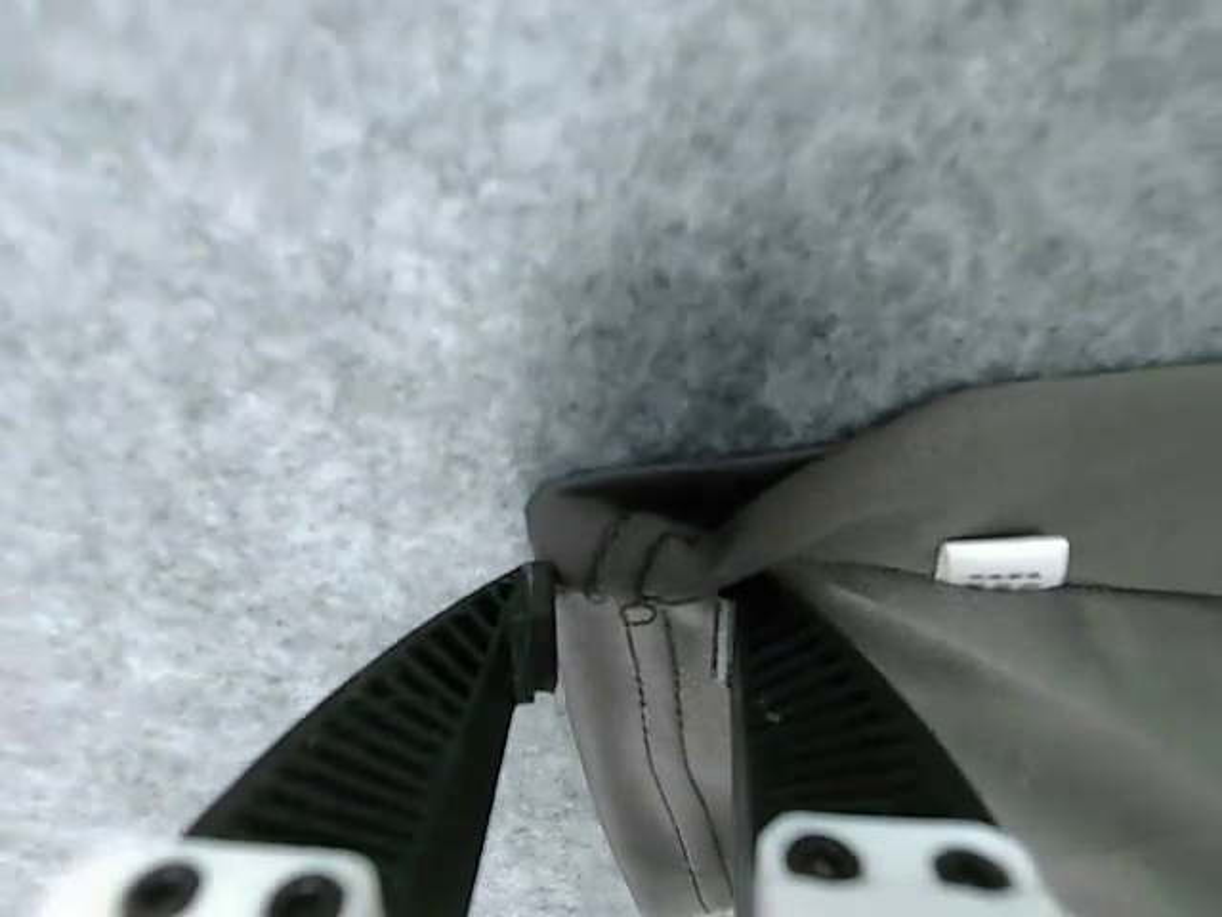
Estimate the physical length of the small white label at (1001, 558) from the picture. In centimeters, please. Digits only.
1.8
